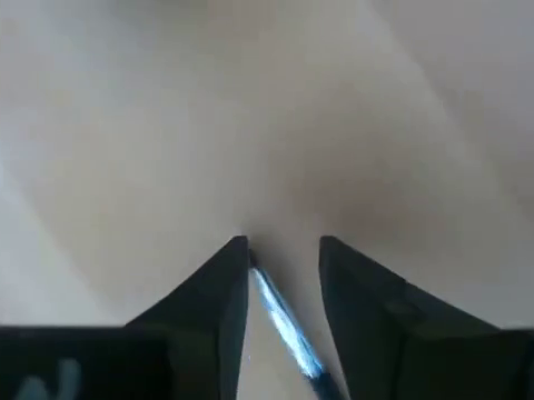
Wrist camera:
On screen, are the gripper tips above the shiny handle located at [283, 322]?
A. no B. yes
B
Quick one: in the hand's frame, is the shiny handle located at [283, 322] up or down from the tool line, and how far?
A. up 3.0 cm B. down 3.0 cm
B
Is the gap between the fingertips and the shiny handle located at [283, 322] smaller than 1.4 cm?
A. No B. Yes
A
